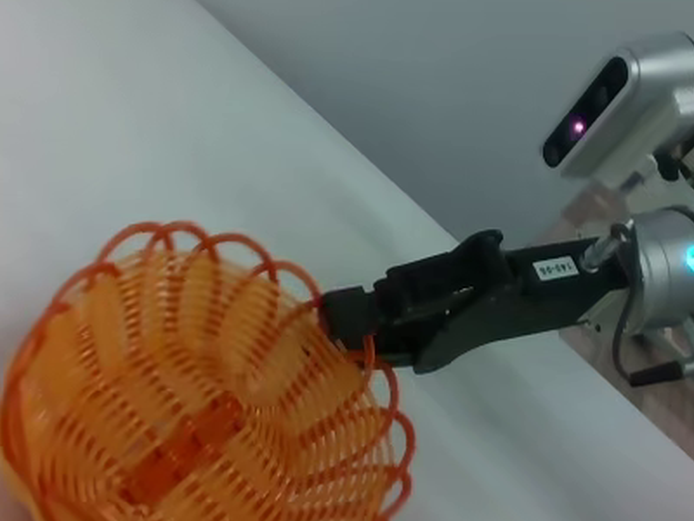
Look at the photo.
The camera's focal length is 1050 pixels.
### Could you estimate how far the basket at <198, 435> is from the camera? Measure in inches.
Looking through the camera, the basket at <198, 435> is about 14.8 in away.

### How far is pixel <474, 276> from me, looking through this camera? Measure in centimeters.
Pixel <474, 276> sits 42.8 cm from the camera.

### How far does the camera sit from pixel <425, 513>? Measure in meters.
From the lens, pixel <425, 513> is about 0.473 m away.

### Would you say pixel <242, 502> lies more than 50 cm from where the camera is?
No.

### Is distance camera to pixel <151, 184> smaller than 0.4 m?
No.

